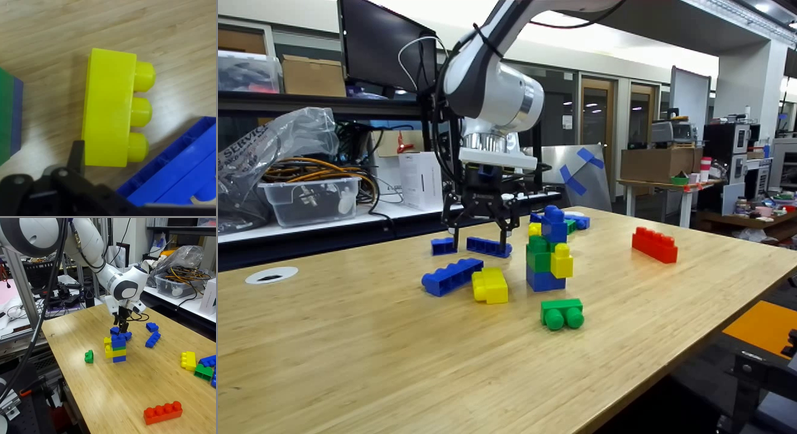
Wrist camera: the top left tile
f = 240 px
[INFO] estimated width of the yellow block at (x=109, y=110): 5.5 centimetres
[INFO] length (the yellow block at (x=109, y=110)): 9.0 centimetres
